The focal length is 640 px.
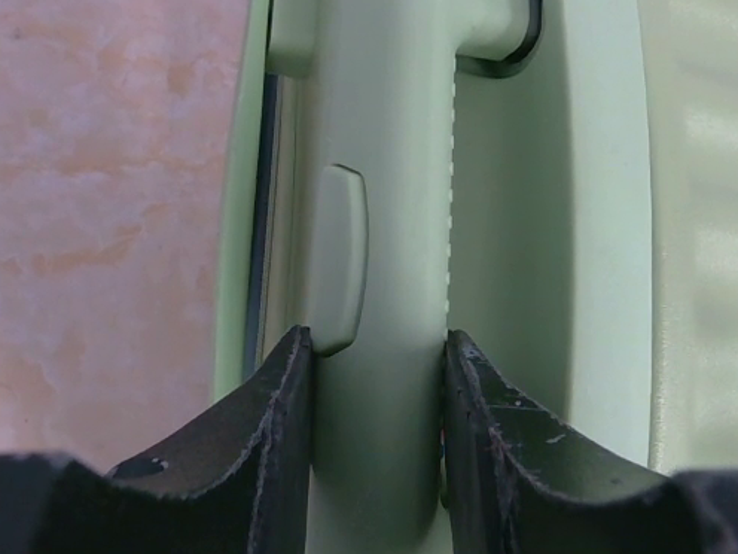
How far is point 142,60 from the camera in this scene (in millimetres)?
358

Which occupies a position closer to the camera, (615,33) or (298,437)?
(298,437)

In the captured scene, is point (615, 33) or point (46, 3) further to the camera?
point (46, 3)

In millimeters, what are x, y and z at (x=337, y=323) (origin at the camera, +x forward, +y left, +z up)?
(127, 6, -9)

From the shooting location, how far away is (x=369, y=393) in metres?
0.124

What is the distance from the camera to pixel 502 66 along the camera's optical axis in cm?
15.0

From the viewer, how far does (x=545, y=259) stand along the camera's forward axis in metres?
0.141

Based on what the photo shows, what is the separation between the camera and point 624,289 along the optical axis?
0.461ft

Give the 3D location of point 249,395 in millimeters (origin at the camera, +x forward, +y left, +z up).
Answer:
(97, 18, -18)

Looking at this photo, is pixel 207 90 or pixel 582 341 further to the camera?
pixel 207 90

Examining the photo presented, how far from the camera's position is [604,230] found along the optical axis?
139mm

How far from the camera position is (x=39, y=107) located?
341 millimetres

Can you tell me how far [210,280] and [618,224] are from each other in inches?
10.55

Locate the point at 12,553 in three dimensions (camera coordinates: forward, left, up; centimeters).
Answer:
(3.1, 1.7, -1.3)

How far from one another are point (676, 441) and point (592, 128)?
2.92 inches

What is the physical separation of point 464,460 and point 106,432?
0.310m

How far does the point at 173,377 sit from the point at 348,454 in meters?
0.256

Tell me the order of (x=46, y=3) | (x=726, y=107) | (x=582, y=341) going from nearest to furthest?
(x=582, y=341)
(x=726, y=107)
(x=46, y=3)

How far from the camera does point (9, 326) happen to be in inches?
13.15

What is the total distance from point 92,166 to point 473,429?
0.321 meters

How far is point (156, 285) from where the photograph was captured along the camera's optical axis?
357mm

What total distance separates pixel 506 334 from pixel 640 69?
69mm

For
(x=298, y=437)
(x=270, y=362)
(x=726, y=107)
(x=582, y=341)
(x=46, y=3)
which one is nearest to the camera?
(x=298, y=437)
